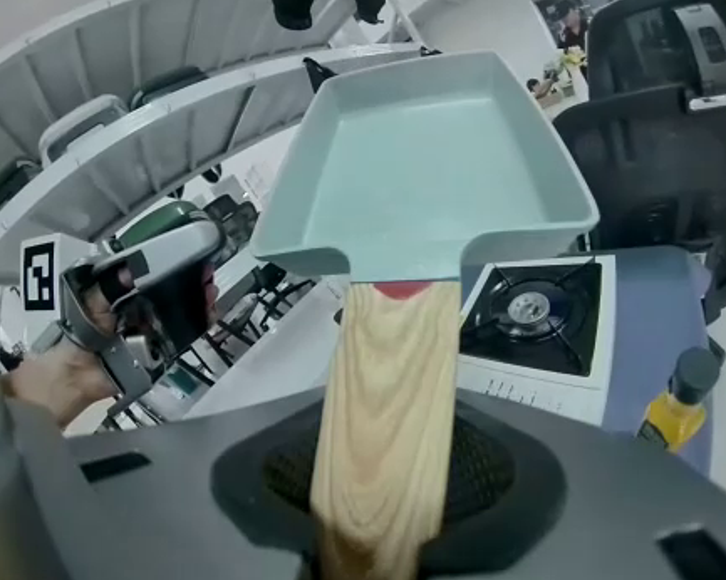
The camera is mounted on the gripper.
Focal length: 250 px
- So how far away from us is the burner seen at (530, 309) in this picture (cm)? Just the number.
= 35.2
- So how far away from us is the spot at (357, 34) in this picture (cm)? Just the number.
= 120.7
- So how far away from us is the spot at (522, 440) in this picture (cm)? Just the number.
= 5.9
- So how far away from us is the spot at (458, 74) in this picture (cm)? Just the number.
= 15.0
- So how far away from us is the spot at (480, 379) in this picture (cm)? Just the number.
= 32.6
